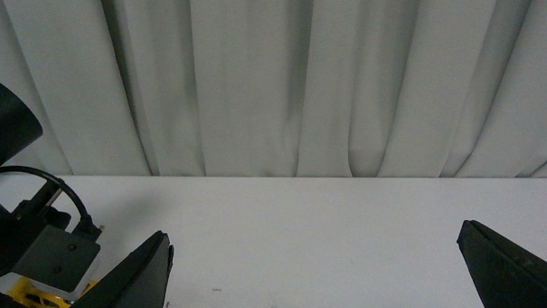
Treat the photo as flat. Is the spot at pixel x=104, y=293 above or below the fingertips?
below
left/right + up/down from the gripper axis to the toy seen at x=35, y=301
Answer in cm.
left 24.4 centimeters / down 23.8 centimeters
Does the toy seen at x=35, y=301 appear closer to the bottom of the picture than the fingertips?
yes
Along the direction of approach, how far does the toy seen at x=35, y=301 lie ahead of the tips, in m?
about 0.159 meters
